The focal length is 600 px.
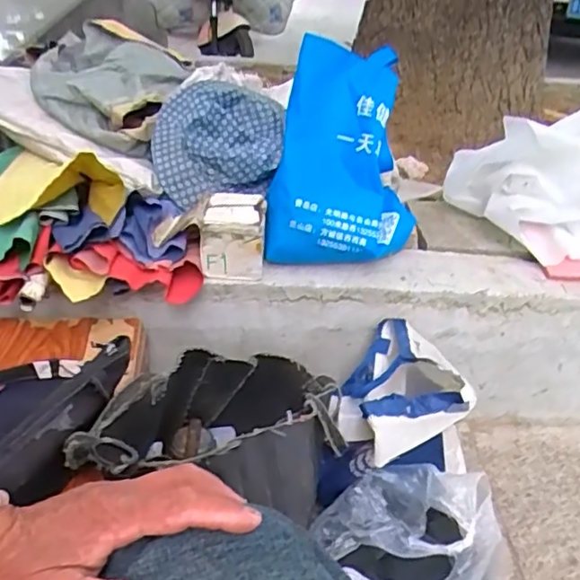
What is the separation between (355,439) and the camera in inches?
35.99

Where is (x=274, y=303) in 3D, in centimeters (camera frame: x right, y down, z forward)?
(-2.6, 2.3, 99.4)

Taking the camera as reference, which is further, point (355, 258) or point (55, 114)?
point (55, 114)

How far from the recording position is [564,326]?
0.982 meters

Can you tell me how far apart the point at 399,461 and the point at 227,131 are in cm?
65.2

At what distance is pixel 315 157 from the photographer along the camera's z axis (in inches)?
36.57

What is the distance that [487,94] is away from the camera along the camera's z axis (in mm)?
1558

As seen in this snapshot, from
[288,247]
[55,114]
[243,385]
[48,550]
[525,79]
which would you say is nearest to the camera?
[48,550]

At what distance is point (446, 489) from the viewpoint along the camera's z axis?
710 millimetres

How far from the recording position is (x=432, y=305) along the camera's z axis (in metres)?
0.970

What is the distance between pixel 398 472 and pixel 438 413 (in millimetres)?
101

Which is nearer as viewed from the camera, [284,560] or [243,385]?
[284,560]

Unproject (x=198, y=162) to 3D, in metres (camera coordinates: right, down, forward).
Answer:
(-0.161, -0.224, 1.061)

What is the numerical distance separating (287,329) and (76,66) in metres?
0.830

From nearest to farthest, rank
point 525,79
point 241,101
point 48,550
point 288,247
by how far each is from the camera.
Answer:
point 48,550 → point 288,247 → point 241,101 → point 525,79

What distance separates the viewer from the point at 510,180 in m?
1.046

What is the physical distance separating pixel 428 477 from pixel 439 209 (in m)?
0.646

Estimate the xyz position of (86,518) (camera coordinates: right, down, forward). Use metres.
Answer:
(-0.102, 0.115, 0.302)

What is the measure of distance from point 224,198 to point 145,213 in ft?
0.458

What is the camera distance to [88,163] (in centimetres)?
106.7

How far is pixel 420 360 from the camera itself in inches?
35.80

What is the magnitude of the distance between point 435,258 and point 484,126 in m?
0.705

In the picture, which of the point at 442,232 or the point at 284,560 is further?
the point at 442,232
